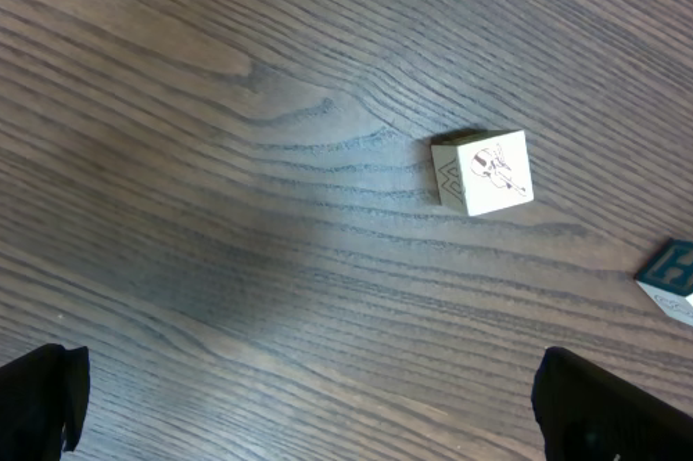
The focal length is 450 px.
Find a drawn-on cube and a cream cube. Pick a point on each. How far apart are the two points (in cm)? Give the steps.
Drawn-on cube: pixel (685, 278), depth ≈ 21.5 cm
Cream cube: pixel (481, 162), depth ≈ 18.8 cm
Offset in the image plane ≈ 12.3 cm
Depth offset = 21.5 - 18.8 = 2.7 cm
Total distance = √(offset in the image plane² + depth offset²) = √(12.3² + 2.7²) = 12.6 cm
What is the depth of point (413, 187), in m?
0.218
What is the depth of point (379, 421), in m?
0.235
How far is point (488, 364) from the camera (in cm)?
23.6
